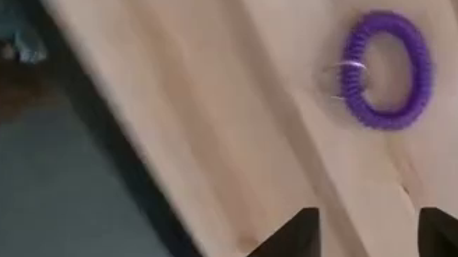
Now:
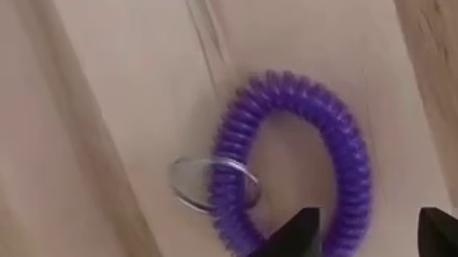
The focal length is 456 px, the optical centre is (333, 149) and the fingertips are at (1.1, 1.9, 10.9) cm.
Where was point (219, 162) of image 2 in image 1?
[345, 63]
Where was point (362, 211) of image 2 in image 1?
[428, 88]
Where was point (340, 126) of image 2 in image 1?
[414, 39]
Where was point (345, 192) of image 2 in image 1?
[417, 78]
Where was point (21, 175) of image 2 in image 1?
[218, 95]
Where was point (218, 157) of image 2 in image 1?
[344, 60]
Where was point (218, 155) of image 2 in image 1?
[344, 60]
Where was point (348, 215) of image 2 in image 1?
[420, 91]
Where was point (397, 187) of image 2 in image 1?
[446, 74]
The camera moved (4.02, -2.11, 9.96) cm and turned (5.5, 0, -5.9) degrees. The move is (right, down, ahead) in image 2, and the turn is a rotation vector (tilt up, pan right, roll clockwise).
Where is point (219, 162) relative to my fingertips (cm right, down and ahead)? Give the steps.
Match in image 1: (345, 63)
Lens distortion: small
With the camera's turn undone = (345, 63) rotated by (-5.5, 0, 5.9) degrees = (351, 109)
Shift in x = 351 - 219 = 132 px
Pixels from centre = 351 - 333 = 18 px
Depth = (focal length * move right - pixels from centre * move ahead) / shift = (456 * 4.02 - 18 * 9.96) / 132 = (1833.12 - 179.28) / 132 = 1653.84 / 132 = 12.5 cm
Right of the camera = (x - centre x) * depth / focal length = (219 - 333) * 12.5 / 456 = -3.1 cm
Down from the camera = (y - centre y) * depth / focal length = (162 - 149) * 12.5 / 456 = 0.4 cm
Offset = (right, down, depth) - fingertips = (-3.1, 0.4, 12.5) - (1.1, 1.9, 10.9) = (-4.2, -1.5, 1.6) cm
Would the fingertips close on that exact spot? no
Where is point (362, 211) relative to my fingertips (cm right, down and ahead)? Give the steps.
Match in image 1: (428, 88)
Lens distortion: small
With the camera's turn undone = (428, 88) rotated by (-5.5, 0, 5.9) degrees = (431, 142)
Shift in x = 431 - 362 = 69 px
Pixels from centre = 431 - 333 = 98 px
Depth = (focal length * move right - pixels from centre * move ahead) / shift = (456 * 4.02 - 98 * 9.96) / 69 = (1833.12 - 976.08) / 69 = 857.04 / 69 = 12.4 cm
Right of the camera = (x - centre x) * depth / focal length = (362 - 333) * 12.4 / 456 = 0.8 cm
Down from the camera = (y - centre y) * depth / focal length = (211 - 149) * 12.4 / 456 = 1.7 cm
Offset = (right, down, depth) - fingertips = (0.8, 1.7, 12.4) - (1.1, 1.9, 10.9) = (-0.3, -0.2, 1.5) cm
Would the fingertips close on that exact spot? maybe
